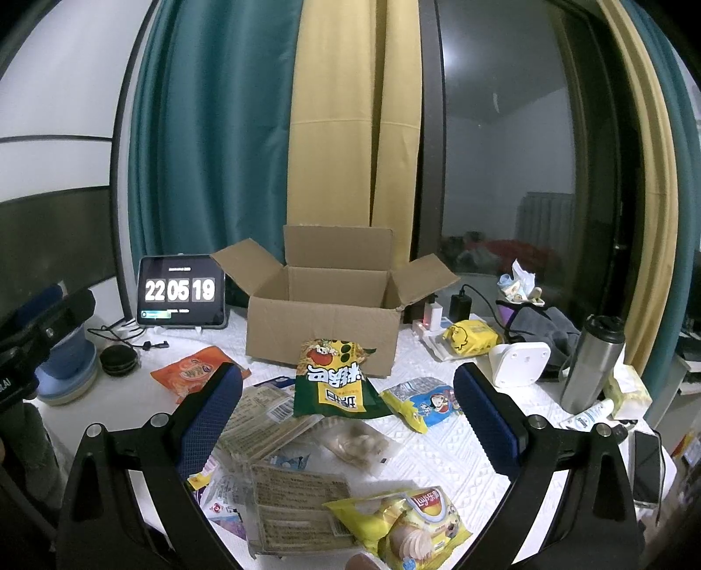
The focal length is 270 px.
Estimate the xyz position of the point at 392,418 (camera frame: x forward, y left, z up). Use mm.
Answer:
(367, -69, -196)

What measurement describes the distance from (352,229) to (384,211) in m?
0.085

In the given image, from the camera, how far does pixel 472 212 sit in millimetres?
790

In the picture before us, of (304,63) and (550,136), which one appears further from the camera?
(550,136)

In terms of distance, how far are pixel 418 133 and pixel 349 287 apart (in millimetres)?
406

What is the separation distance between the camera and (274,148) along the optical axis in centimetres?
60.6

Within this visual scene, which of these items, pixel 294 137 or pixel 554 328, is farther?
pixel 294 137

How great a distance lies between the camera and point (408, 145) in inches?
20.17

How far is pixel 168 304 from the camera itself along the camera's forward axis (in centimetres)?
55.4

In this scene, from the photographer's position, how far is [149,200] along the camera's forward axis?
565 millimetres

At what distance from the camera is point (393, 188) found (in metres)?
0.563

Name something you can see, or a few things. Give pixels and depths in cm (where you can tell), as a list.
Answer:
- charger (460, 307): 59.5 cm
- green-yellow bag (332, 381): 32.7 cm
- orange pack (195, 370): 38.6 cm
- steel flask (591, 363)
- tablet clock (181, 291): 56.9 cm
- open cardboard box (322, 329): 44.6 cm

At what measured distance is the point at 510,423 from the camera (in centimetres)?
6.3

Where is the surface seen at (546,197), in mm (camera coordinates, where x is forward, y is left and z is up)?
(821, -803, 362)

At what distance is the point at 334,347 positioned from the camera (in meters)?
0.375

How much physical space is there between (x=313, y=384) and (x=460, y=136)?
79.5 centimetres

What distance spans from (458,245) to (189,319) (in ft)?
2.648

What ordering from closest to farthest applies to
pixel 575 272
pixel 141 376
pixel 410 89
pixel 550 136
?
pixel 141 376, pixel 410 89, pixel 550 136, pixel 575 272
